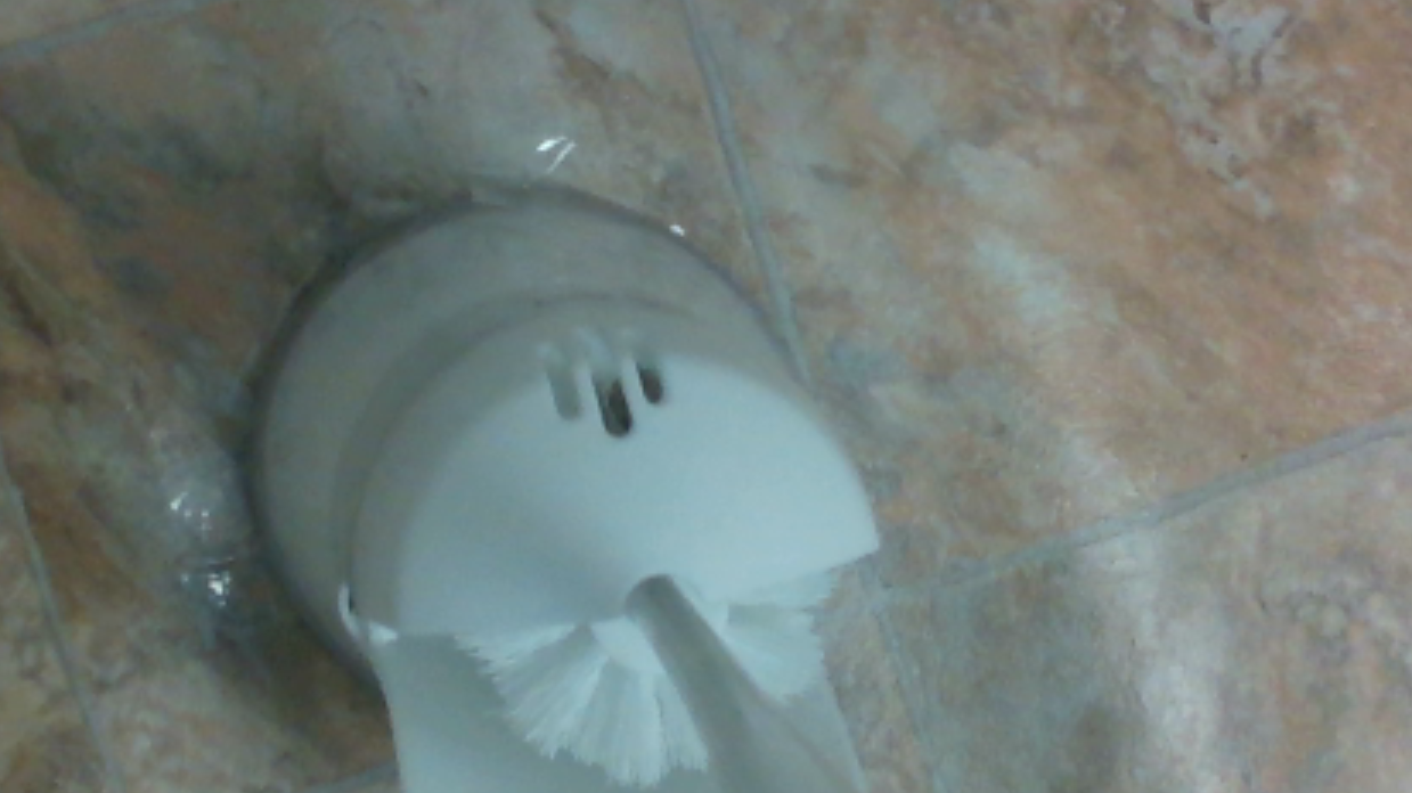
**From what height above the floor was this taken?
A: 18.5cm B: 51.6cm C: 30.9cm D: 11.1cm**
B

